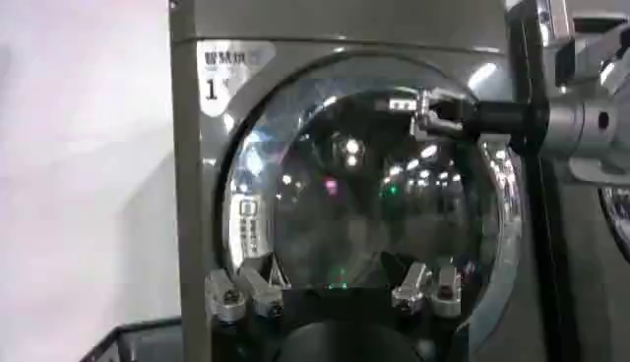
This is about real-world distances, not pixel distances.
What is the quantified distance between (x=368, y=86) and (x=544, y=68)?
1.435 ft

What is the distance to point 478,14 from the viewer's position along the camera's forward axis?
67.4 cm

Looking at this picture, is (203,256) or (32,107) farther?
(32,107)

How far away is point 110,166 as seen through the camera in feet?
3.73

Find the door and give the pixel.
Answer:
[364,197]

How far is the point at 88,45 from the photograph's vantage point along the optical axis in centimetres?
116.5

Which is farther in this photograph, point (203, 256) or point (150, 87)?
point (150, 87)

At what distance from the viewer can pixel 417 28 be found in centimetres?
62.6

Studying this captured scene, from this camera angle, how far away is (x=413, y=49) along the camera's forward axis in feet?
2.03

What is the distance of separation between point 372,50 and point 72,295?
1.20 m

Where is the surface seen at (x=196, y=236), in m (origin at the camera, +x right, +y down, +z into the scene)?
(-0.180, 0.077, 0.489)

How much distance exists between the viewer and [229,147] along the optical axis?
0.51 m

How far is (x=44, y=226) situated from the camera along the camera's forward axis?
1.07 m

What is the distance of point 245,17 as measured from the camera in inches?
21.18

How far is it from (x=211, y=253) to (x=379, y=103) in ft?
1.20

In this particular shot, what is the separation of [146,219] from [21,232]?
37.2 centimetres

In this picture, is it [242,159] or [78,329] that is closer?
[242,159]

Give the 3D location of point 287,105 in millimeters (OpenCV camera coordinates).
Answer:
(-46, -130, 534)
